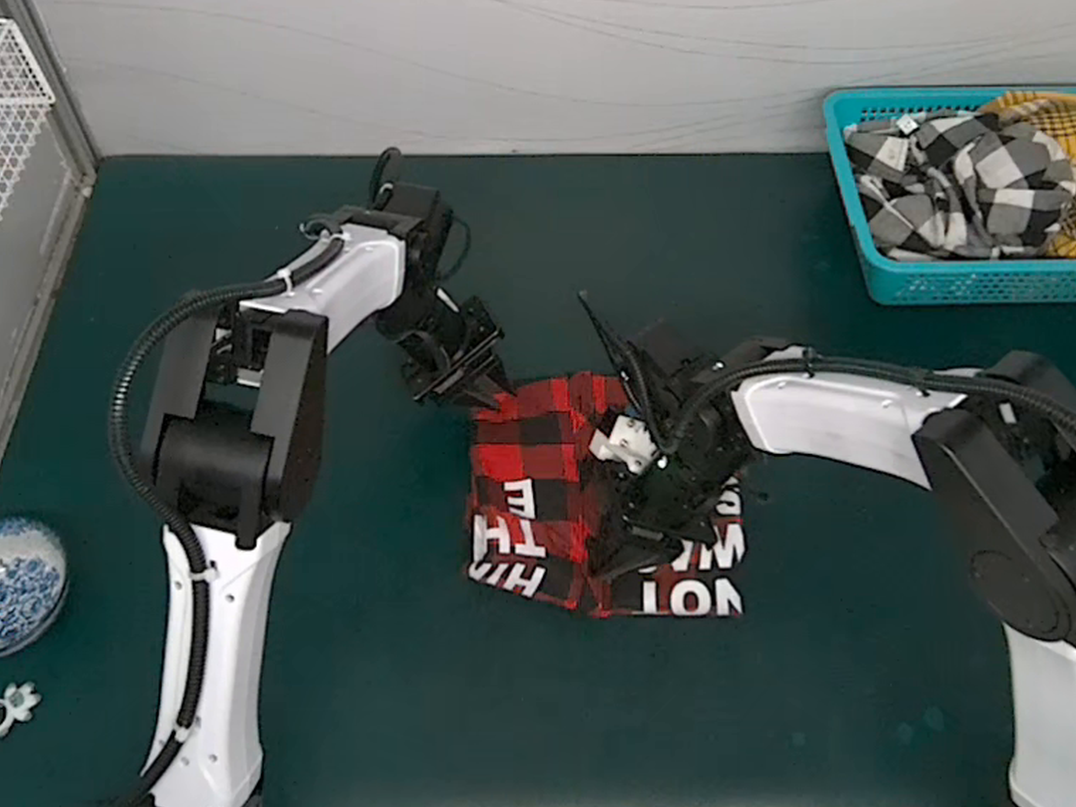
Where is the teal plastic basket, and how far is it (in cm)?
(889, 280), 106.8 cm
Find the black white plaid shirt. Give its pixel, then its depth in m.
(947, 185), 1.119 m
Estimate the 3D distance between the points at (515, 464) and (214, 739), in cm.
36.5
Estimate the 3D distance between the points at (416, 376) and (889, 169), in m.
0.572
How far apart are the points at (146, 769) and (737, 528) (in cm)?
48.9
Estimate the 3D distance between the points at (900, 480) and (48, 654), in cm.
69.3
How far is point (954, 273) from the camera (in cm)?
104.6
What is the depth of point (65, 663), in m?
0.860
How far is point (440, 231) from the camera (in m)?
0.946
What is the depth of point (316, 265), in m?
0.698
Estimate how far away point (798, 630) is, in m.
0.892
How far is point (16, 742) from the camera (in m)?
0.824
